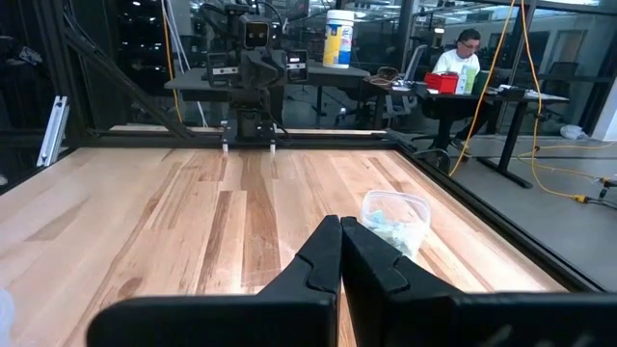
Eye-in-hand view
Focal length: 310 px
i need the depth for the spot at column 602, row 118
363.1 cm

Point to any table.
column 260, row 202

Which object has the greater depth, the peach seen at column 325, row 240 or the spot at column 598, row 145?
Can't see any peach

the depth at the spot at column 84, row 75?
63.7 cm

